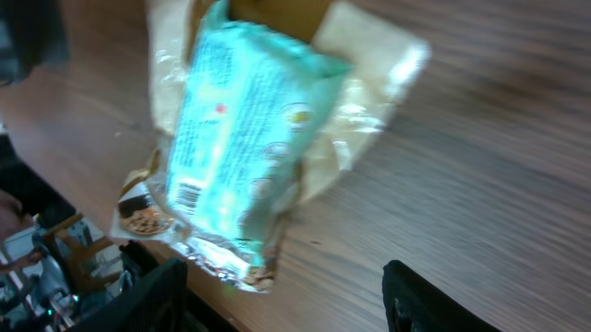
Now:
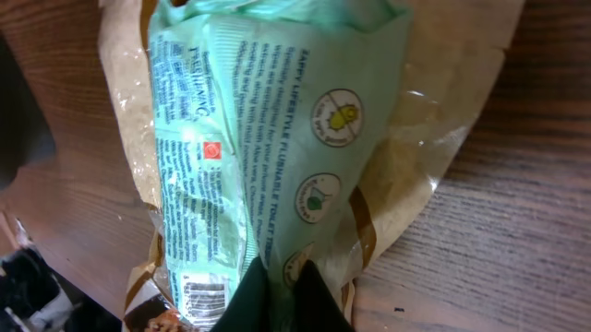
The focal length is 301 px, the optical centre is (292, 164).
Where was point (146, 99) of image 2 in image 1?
[178, 57]
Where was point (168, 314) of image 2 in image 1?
[149, 210]
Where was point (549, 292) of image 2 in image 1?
[393, 243]
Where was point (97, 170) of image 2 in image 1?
[106, 88]
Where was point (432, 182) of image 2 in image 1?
[349, 166]
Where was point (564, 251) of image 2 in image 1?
[404, 221]
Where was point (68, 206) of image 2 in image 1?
[63, 109]
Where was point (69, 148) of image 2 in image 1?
[82, 62]
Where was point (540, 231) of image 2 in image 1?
[396, 208]
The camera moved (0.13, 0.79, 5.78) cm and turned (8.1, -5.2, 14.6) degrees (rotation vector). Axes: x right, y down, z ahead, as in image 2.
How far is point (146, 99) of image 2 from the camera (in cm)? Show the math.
Same point in image 1: (178, 57)
Lens distortion: small
Without the rotation = (178, 57) rotated by (-8.1, 5.2, -14.6) degrees = (195, 131)
Shift in x = 195 − 146 = 49 px
Pixels from centre = 195 − 292 = -97 px
Depth = (focal length × move right − pixels from centre × move ahead) / shift = (301 × 0.13 − (-97) × 5.78) / 49 = (39.13 − (-560.66)) / 49 = 599.79 / 49 = 12.2 cm
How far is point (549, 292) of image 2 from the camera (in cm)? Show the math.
Same point in image 1: (393, 243)
Lens distortion: small
Without the rotation = (393, 243) rotated by (-8.1, 5.2, -14.6) degrees = (453, 260)
Shift in x = 453 − 549 = -96 px
Pixels from centre = 453 − 292 = 161 px
Depth = (focal length × move right − pixels from centre × move ahead) / shift = (301 × 0.13 − 161 × 5.78) / (-96) = (39.13 − 930.58) / (-96) = -891.45 / (-96) = 9.3 cm
